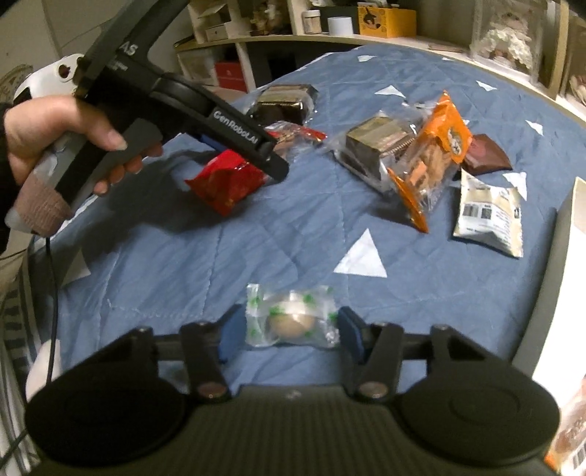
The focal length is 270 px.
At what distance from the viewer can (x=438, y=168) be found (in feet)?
0.64

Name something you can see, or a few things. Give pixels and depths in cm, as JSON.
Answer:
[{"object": "beige sachet", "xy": [489, 216], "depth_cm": 17.6}, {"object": "brown round snack", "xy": [290, 322], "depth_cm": 13.2}, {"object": "brown sachet", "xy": [483, 154], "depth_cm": 22.2}]

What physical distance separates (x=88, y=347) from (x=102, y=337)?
2.0 cm

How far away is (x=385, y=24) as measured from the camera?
0.48m

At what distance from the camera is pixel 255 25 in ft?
2.72

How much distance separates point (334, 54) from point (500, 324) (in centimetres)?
53.2

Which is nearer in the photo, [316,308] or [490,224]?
[316,308]

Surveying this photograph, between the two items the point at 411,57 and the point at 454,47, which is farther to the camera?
the point at 454,47

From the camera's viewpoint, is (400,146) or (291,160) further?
(291,160)

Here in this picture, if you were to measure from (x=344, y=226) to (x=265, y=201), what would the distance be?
0.242 feet

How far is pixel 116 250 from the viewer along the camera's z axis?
228 mm

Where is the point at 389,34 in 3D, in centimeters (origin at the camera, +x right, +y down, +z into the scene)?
(24.5, -55.1, 50.1)

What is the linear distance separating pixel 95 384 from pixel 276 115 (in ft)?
0.99

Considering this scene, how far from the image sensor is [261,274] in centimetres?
20.0

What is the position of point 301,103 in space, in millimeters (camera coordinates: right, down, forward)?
(9, -163, 272)

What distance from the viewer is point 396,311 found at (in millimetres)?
171

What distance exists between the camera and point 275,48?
30.11 inches

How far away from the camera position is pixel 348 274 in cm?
19.1
